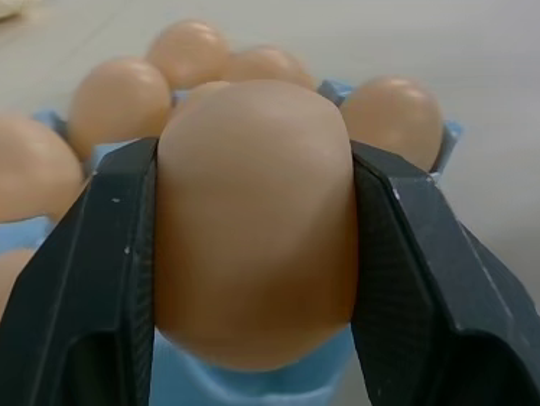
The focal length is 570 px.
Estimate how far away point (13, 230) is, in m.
0.17
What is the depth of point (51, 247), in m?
0.07
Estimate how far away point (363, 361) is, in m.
0.08
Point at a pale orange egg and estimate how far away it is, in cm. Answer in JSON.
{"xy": [251, 207], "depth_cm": 8.5}
